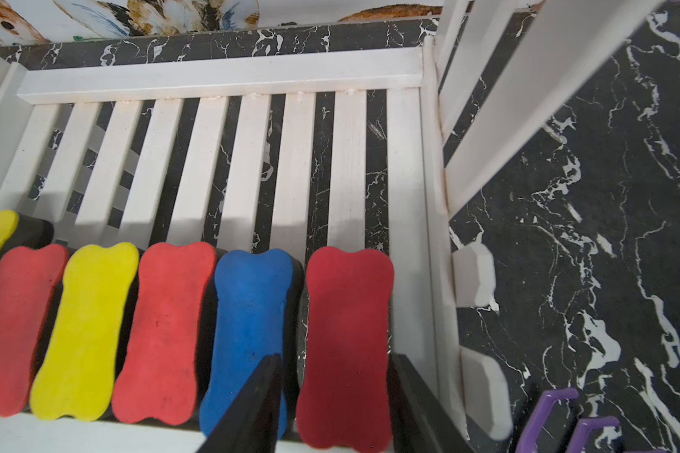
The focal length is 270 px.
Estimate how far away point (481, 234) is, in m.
0.266
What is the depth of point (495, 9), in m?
0.089
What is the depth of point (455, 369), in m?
0.110
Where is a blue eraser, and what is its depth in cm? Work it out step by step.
Location: (256, 279)
Endpoints: (214, 339), (283, 346)
Size in the image = √((283 − 214)² + (346 − 339)²) = 69 px
Physical size ≈ 3.0 cm
Distance = focal length × physical size / size in the image = 270 × 3.0 / 69 = 11.7 cm
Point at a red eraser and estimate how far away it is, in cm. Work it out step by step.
Location: (343, 409)
Endpoints: (306, 349), (387, 350)
Size in the image = √((387 − 306)² + (350 − 349)²) = 81 px
Physical size ≈ 3.3 cm
Distance = focal length × physical size / size in the image = 270 × 3.3 / 81 = 11.0 cm
